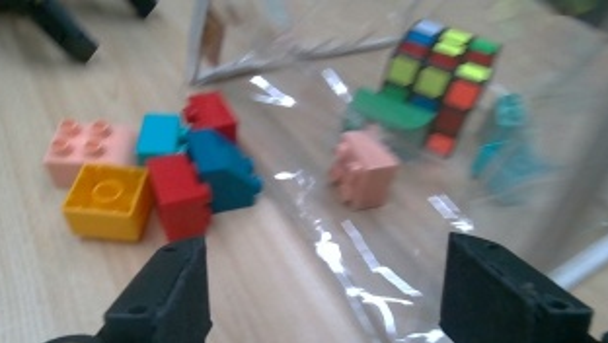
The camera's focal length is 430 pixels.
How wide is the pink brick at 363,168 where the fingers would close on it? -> 0.033 m
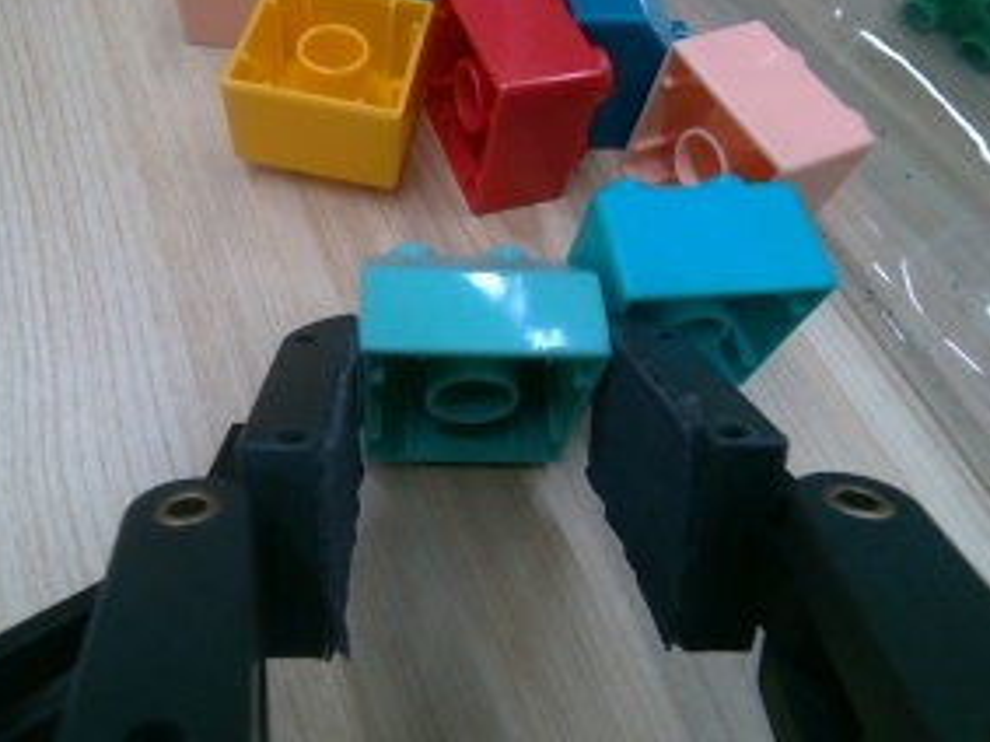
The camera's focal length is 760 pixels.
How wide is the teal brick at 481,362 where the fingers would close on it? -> 0.027 m
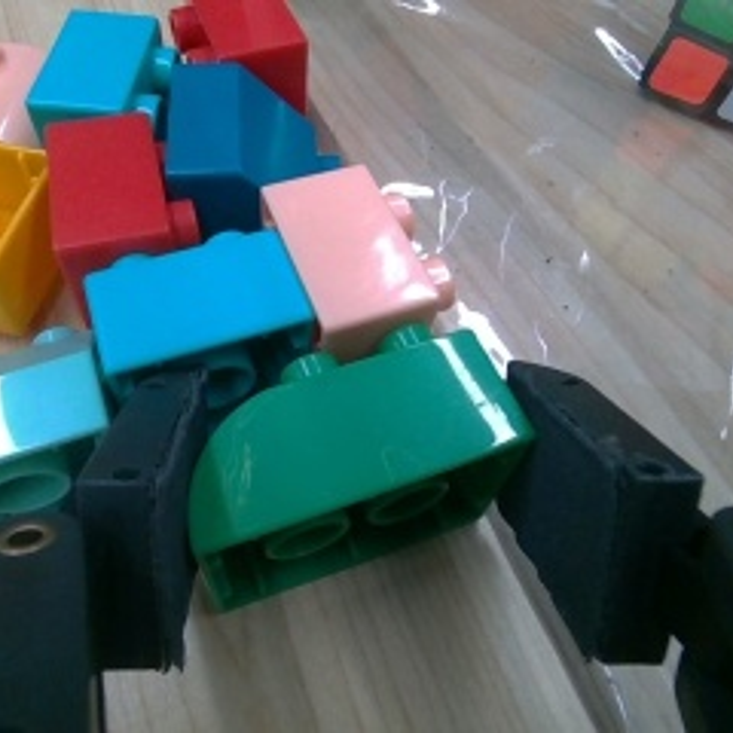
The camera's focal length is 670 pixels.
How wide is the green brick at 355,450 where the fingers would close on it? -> 0.041 m
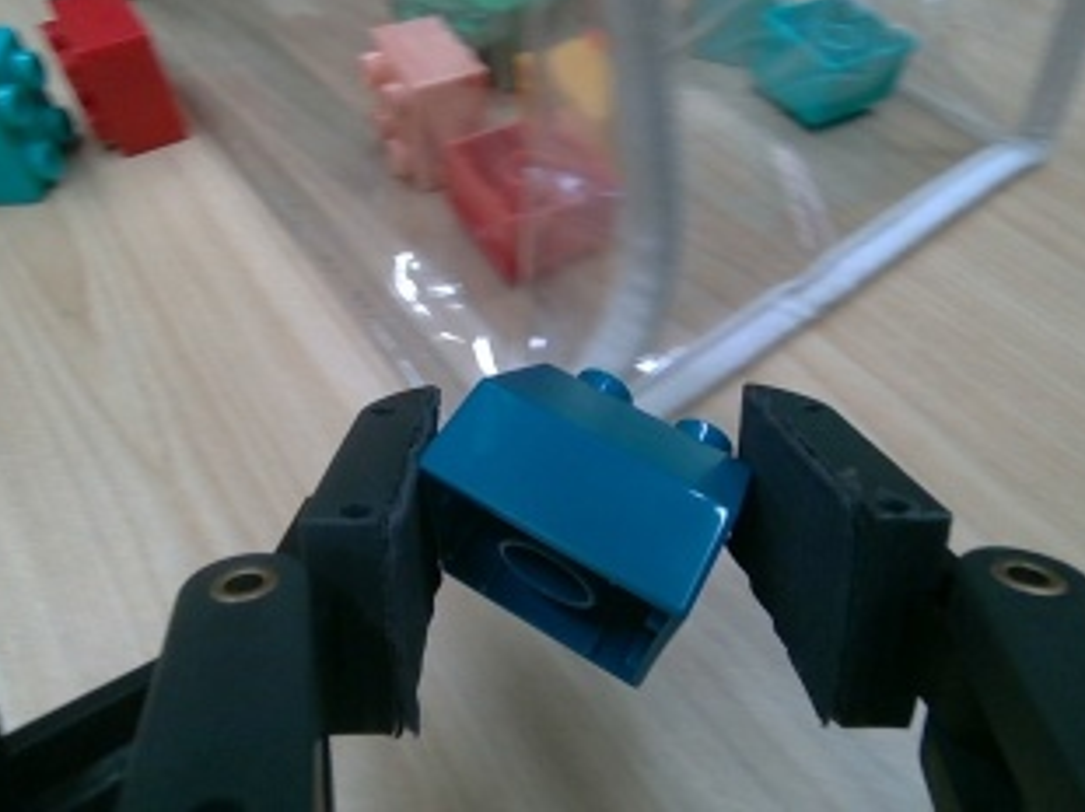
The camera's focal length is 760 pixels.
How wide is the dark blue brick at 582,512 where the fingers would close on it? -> 0.032 m
